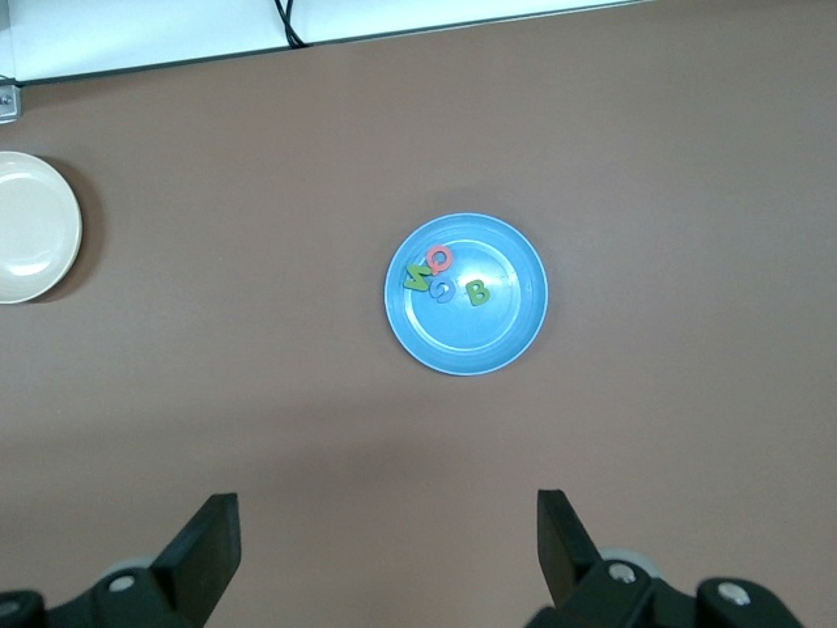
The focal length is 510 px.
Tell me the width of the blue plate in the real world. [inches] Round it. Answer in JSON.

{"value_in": 8}

